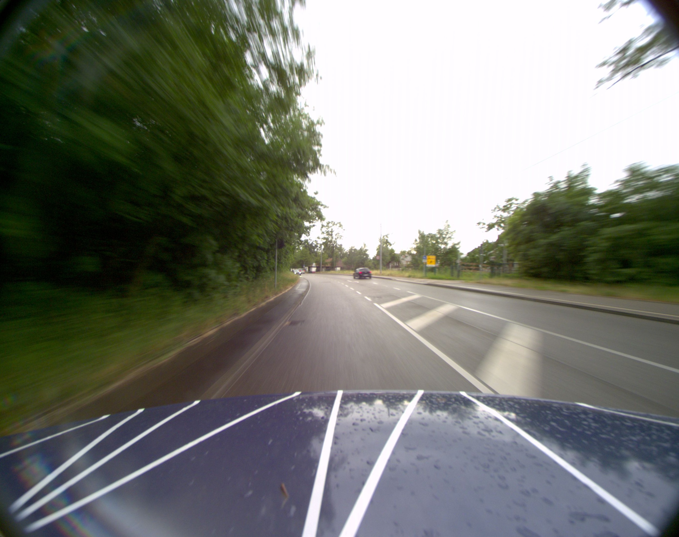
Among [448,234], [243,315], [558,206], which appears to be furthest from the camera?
[448,234]

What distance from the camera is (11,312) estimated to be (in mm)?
3655

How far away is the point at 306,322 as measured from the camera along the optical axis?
7594 millimetres

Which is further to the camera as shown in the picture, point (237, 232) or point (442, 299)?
point (442, 299)

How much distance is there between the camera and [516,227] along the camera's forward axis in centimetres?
1689

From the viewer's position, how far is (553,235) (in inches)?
558

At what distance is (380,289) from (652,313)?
40.1 ft

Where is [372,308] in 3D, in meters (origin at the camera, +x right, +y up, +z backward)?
(1.28, -1.51, -9.74)

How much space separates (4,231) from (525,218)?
816 inches

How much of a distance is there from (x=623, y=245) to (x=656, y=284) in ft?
6.31

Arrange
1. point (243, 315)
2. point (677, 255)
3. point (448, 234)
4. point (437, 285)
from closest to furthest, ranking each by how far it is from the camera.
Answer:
1. point (243, 315)
2. point (677, 255)
3. point (437, 285)
4. point (448, 234)

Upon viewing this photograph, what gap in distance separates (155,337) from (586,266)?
729 inches

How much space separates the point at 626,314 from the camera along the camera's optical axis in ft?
21.7

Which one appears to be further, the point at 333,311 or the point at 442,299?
the point at 442,299

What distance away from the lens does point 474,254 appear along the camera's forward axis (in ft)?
196

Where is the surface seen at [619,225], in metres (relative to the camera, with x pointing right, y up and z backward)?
(12.77, 2.11, -10.94)

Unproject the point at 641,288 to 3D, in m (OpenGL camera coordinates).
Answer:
(11.94, -0.69, -9.47)

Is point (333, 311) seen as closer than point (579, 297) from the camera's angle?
Yes

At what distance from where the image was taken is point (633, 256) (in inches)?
402

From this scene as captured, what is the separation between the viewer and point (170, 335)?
4221 millimetres

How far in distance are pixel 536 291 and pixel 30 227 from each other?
17970mm

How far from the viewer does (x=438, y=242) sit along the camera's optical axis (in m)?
32.6

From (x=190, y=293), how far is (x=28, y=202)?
4660 mm
